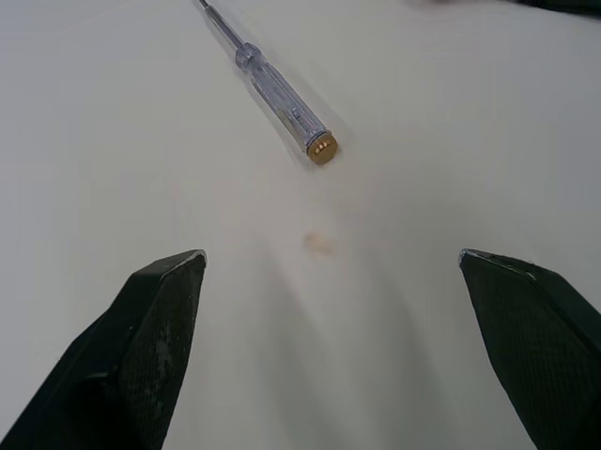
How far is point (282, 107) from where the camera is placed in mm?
165

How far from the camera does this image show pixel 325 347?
13.7 cm

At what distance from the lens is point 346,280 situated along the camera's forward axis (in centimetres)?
14.3

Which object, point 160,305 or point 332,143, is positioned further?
point 332,143

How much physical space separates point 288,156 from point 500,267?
0.104 metres

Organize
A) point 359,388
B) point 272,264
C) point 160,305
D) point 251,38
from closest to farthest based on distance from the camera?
1. point 160,305
2. point 359,388
3. point 272,264
4. point 251,38

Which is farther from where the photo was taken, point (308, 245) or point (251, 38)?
point (251, 38)

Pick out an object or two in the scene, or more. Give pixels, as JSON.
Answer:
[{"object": "clear screwdriver", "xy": [277, 94]}]

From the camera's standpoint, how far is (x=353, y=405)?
12.9 centimetres

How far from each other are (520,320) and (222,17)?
0.198 metres

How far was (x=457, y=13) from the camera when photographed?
16.5cm

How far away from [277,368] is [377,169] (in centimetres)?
8.9

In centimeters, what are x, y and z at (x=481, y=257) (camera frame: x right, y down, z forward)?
(4.4, 0.8, 9.1)

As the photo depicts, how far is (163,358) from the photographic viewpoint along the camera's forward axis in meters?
0.070

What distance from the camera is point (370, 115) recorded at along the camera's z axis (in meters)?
0.161

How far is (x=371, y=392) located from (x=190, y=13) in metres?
0.209

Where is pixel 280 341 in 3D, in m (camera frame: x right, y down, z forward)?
(-0.009, 0.044, 0.140)

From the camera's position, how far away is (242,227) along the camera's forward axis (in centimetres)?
15.8
